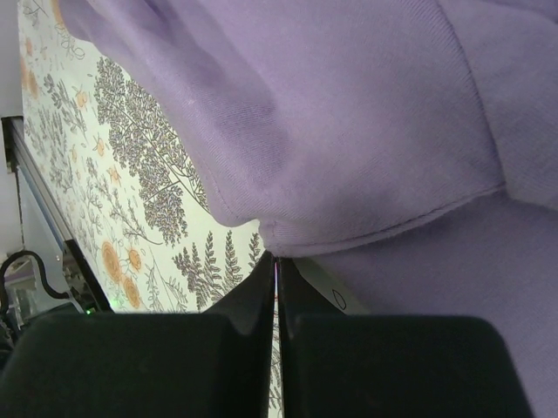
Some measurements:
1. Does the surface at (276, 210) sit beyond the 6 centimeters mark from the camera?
Yes
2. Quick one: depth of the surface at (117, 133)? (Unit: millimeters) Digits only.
245
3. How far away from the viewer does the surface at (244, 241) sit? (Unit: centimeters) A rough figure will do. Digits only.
17
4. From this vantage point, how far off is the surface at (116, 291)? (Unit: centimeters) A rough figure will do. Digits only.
32
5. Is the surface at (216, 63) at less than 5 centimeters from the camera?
No
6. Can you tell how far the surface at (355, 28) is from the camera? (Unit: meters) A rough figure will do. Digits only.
0.09
